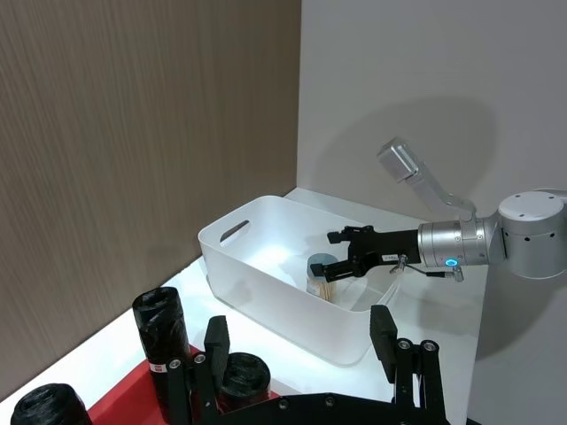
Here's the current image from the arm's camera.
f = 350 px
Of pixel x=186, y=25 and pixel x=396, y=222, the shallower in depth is pixel x=186, y=25.
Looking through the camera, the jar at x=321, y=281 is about 20.7 inches away.
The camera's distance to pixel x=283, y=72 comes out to 30.9 inches.
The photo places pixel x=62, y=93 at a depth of 15.8 inches.
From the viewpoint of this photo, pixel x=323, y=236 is 25.1 inches away.
